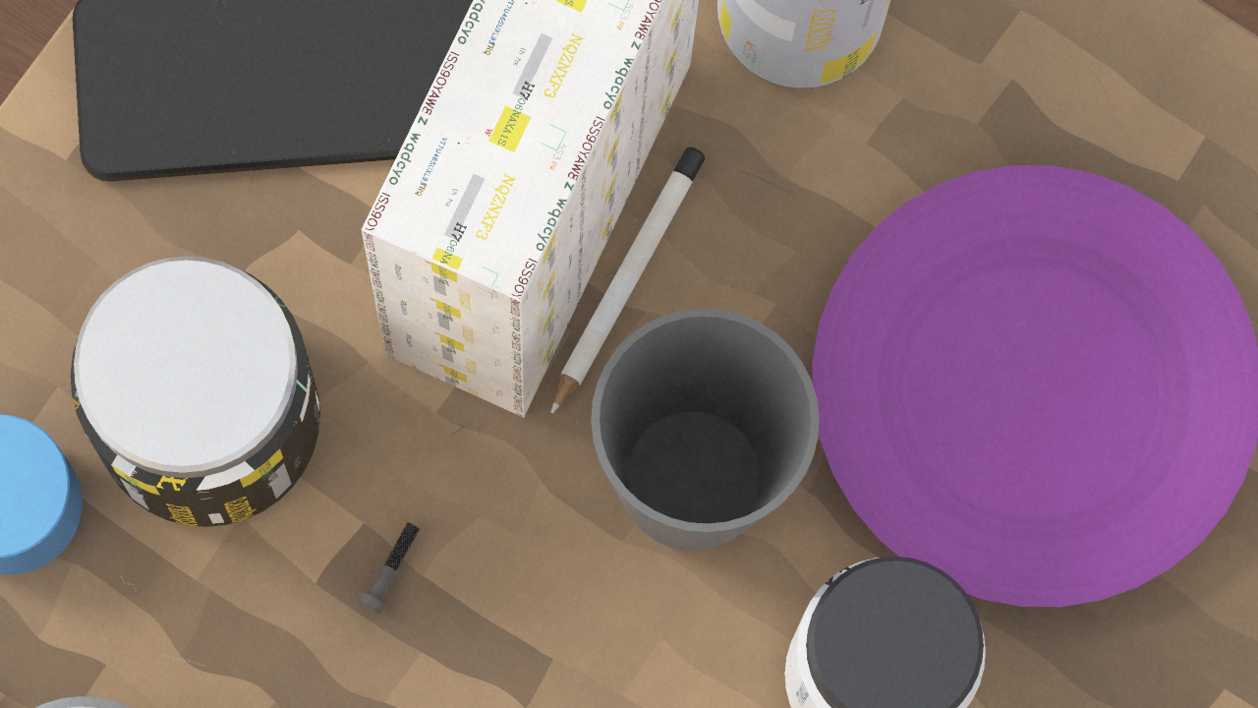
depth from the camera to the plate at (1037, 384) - 1.45 m
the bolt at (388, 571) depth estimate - 1.42 m
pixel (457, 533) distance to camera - 1.44 m
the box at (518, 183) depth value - 1.26 m
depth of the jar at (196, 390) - 1.34 m
